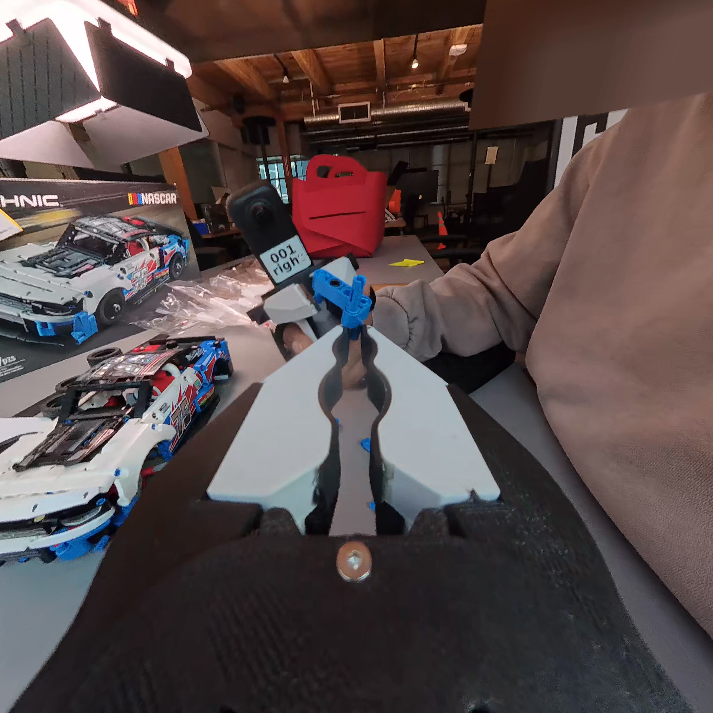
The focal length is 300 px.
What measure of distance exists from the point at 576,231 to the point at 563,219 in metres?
0.044

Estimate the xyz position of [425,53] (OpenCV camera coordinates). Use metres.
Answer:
(1.133, -4.979, 4.918)

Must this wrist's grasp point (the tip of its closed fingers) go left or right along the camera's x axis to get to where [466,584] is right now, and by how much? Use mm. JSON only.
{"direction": "right", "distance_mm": 17}

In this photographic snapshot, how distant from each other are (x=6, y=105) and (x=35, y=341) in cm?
30.4

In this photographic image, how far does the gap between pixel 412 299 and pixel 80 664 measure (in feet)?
1.145

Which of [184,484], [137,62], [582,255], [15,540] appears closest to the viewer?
[184,484]

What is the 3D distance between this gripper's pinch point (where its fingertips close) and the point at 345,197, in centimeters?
94.6

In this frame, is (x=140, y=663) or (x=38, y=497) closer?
(x=140, y=663)

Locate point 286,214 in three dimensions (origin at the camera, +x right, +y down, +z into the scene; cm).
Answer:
(-6.1, -12.5, 26.2)

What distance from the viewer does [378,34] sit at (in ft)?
10.145

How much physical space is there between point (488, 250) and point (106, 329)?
65.0cm

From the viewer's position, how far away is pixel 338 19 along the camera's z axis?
3.056 meters

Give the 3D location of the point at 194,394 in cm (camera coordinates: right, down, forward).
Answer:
(-17.6, 4.1, 32.3)

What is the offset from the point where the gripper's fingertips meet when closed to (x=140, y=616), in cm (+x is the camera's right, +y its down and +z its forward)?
(-3.2, 5.3, -10.9)

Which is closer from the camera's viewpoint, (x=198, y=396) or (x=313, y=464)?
(x=313, y=464)

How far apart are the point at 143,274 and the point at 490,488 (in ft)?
2.297

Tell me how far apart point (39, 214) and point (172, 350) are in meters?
0.344

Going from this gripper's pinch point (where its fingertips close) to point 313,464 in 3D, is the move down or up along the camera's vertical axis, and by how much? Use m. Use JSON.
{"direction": "down", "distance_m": 0.040}

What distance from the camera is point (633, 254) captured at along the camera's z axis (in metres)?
0.229

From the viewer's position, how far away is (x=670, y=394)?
0.182 meters

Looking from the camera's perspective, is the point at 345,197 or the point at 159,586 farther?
the point at 345,197

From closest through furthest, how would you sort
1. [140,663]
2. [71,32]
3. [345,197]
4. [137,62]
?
1. [140,663]
2. [71,32]
3. [137,62]
4. [345,197]

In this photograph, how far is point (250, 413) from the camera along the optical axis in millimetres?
85

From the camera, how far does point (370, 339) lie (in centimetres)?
12.0

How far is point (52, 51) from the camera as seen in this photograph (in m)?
0.322

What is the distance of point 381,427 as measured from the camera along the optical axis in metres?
0.080

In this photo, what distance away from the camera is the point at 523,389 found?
1.124 ft
